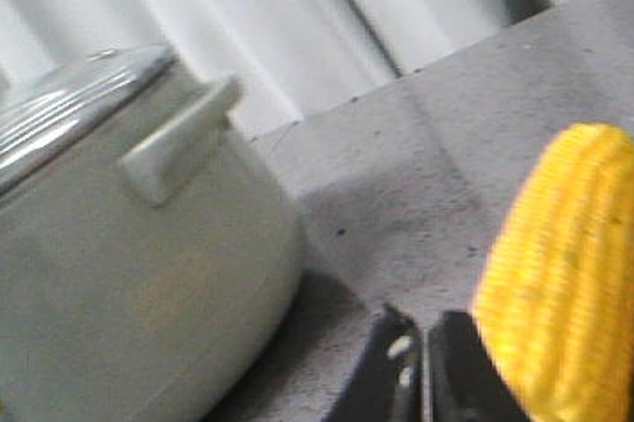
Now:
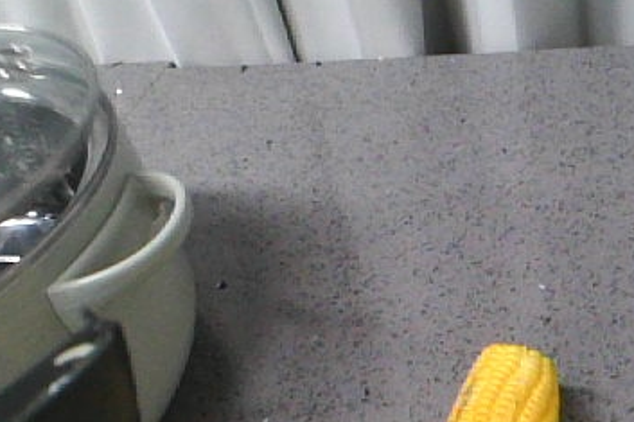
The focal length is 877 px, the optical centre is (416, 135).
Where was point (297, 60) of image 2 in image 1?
[398, 75]
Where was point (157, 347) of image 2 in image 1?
[255, 240]
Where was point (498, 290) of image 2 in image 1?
hidden
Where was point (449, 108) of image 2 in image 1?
[535, 46]
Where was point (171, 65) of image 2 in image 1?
[296, 122]
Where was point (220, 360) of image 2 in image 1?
[340, 279]
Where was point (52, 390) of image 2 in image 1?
on the gripper
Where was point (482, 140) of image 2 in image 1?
[567, 53]
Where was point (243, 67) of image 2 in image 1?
[354, 98]
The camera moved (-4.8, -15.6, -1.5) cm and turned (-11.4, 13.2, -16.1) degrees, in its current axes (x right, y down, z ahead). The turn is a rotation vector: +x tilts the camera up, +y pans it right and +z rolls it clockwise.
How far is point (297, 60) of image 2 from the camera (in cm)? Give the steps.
Match in image 1: (398, 75)
Lens distortion: small
With the camera's turn undone = (398, 75) rotated by (11.4, -13.2, 16.1) degrees = (233, -141)
Parallax in y = -141 − 60 = -201 px
Pixels from centre = -141 − 135 = -276 px
Depth = (focal length × move down − pixels from centre × move ahead) ÷ parallax = (877 × (-15.6) − (-276) × (-1.5)) ÷ (-201) = (-13681.2 − 414) ÷ (-201) = -14095.2 ÷ (-201) = 70.1 cm
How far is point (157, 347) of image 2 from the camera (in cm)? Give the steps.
Match in image 1: (255, 240)
Lens distortion: small
With the camera's turn undone = (255, 240) rotated by (11.4, -13.2, 16.1) degrees = (35, -15)
Parallax in y = -15 − 347 = -362 px
Pixels from centre = -15 − 135 = -150 px
Depth = (focal length × move down − pixels from centre × move ahead) ÷ parallax = (877 × (-15.6) − (-150) × (-1.5)) ÷ (-362) = (-13681.2 − 225) ÷ (-362) = -13906.2 ÷ (-362) = 38.4 cm
